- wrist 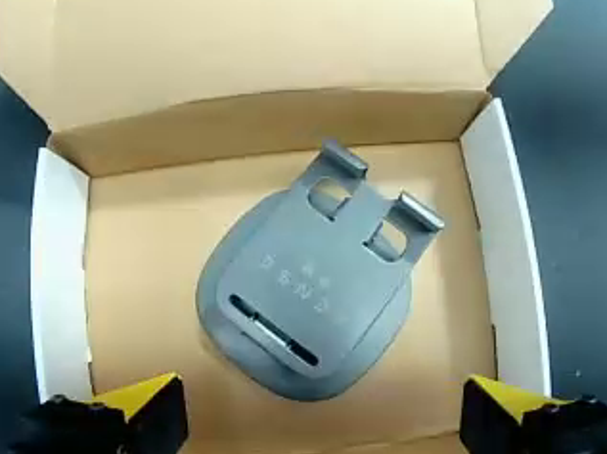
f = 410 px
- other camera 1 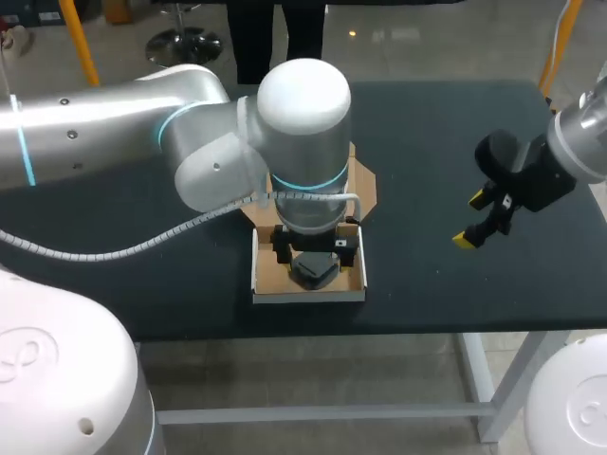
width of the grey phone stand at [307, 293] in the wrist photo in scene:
8.3 centimetres
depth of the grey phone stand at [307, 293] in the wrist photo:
14.9 centimetres
